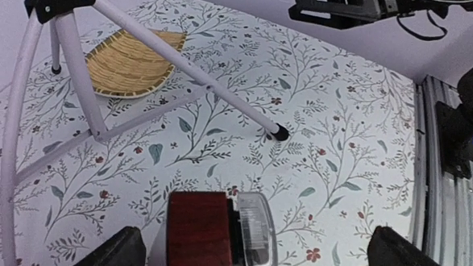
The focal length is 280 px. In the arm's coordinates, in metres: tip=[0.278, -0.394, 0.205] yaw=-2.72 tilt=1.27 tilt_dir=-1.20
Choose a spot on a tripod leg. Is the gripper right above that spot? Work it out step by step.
Tripod leg: pixel (102, 5)
Where the gripper would land: (253, 251)
Offset right in the picture ~ -0.128 m
Offset up in the picture ~ 0.159 m
Picture right, in the arm's axes = (cos(yaw), sin(yaw)) = (cos(-2.72), sin(-2.72)) = (-0.912, -0.409)
Picture up, in the arm's axes = (-sin(yaw), cos(yaw)) = (0.409, -0.912)
Move = offset right * picture right + offset up * picture up = -0.128 * (-0.912, -0.409) + 0.159 * (0.409, -0.912) = (0.182, -0.093) m
Goal = tip + move = (0.278, -0.394) + (0.182, -0.093) = (0.460, -0.487) m
Length of the move = sqrt(0.182**2 + (-0.093)**2) = 0.204 m
Lined up (within 0.02 m)? 0.204 >= 0.02, so no
